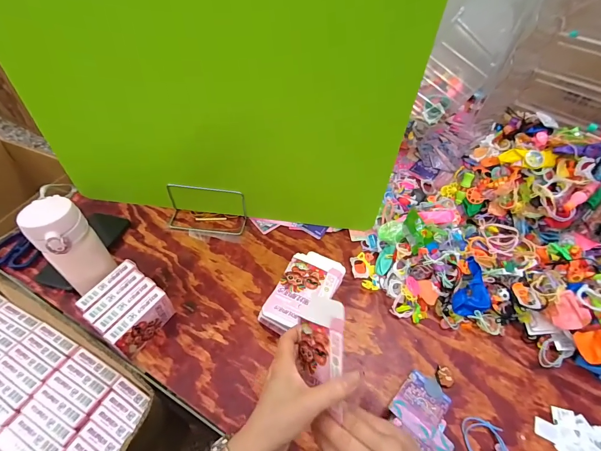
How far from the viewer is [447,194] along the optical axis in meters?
0.672

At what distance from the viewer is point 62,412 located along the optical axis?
48.9cm

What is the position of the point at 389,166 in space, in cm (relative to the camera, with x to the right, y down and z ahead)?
(15.1, -10.0, 55.2)

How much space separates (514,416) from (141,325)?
544 mm

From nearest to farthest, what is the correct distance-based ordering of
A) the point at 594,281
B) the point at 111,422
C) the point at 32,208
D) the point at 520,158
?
the point at 32,208, the point at 111,422, the point at 594,281, the point at 520,158

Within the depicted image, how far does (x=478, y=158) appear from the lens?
2.146 feet

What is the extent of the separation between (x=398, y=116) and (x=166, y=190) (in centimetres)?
45.0

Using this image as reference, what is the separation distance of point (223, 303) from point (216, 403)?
152 millimetres

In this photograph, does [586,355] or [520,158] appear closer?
[586,355]

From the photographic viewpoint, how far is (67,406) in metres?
0.495

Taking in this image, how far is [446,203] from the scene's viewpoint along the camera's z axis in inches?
25.81

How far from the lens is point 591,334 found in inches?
19.46

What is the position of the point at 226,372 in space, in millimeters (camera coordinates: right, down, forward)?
(-109, 218, 483)

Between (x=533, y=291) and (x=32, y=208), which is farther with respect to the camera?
(x=533, y=291)

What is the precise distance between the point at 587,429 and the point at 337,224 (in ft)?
1.568

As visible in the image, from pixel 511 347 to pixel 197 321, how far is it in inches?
20.16

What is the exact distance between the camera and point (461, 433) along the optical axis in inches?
17.38

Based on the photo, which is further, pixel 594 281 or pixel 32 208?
pixel 594 281

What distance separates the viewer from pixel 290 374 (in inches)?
13.91

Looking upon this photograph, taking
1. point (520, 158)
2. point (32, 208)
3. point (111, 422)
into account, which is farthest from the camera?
point (520, 158)

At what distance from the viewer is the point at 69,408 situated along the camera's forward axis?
493 mm

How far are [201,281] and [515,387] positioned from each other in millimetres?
524

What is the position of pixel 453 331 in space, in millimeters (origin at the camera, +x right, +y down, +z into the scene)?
(252, 174, 537)
